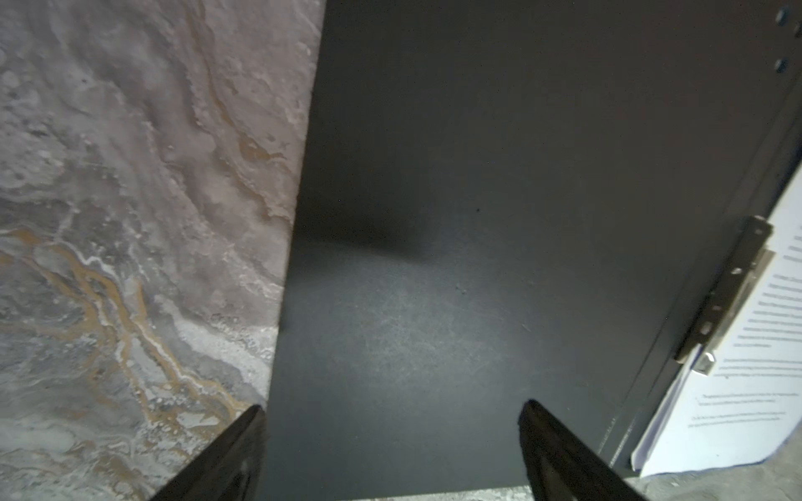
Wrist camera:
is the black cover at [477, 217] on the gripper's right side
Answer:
yes
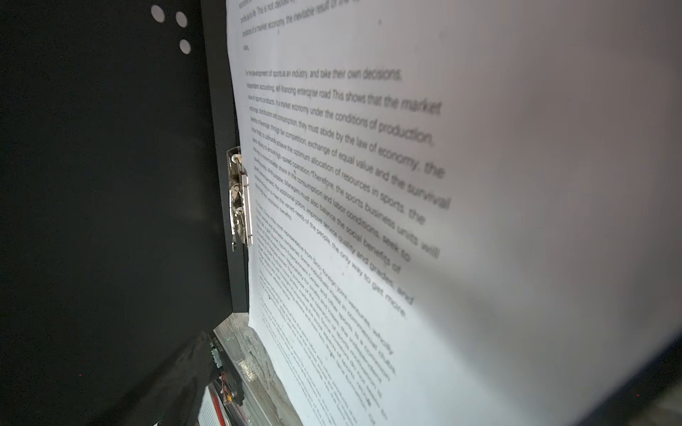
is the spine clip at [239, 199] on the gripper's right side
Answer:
no
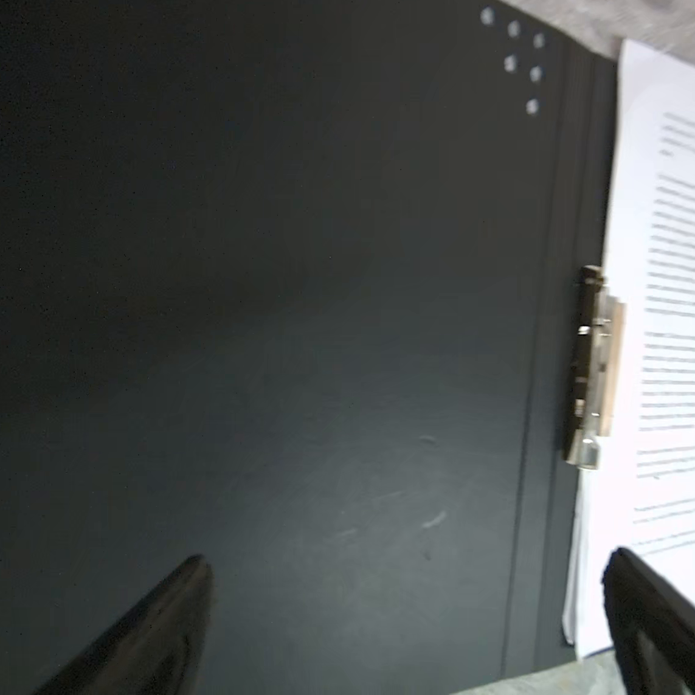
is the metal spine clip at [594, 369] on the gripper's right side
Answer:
yes
